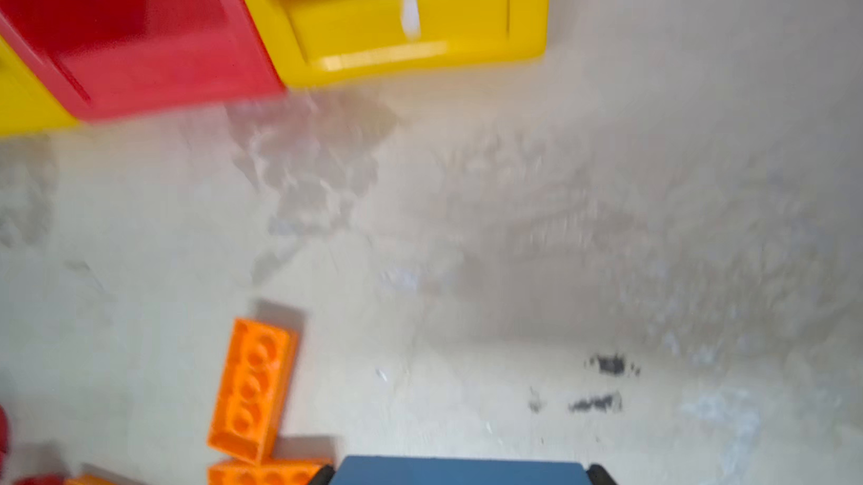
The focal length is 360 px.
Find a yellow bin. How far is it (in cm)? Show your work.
Pixel: (335, 33)
Opposite edges: (260, 34), (546, 34)
Size in pixels = 546 - 260 = 286 px
Real size ≈ 11.9 cm
Depth = focal length × real size / size in pixels = 360 × 11.9 / 286 = 15.0 cm
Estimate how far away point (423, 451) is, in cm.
17.7
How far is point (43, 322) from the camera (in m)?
0.221
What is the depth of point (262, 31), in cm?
14.9
